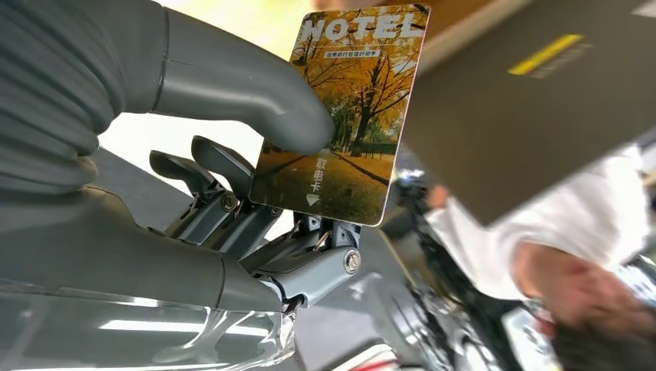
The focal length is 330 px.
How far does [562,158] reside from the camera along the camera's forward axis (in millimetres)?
250

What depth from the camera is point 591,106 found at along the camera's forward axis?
269 mm

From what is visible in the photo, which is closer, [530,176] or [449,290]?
[530,176]

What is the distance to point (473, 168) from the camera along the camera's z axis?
0.28 m

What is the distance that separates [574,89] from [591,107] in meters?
0.03

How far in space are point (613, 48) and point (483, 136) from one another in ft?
0.47

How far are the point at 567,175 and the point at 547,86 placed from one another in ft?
0.36

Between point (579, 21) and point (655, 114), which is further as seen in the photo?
point (579, 21)

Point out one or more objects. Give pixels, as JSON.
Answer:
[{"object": "card", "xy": [345, 115]}]

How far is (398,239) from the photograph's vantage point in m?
2.54

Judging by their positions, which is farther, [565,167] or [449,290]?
[449,290]

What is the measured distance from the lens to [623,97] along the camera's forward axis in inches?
10.28

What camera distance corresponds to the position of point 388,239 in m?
2.52

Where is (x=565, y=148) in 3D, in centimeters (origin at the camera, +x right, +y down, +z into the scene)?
(18.4, -3.2, 25.5)

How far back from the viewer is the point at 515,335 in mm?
1452

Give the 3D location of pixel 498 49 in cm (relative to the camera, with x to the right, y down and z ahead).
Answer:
(19.1, -15.6, 36.7)

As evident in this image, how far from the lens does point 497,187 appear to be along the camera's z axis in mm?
260

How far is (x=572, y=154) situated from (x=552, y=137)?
0.02m
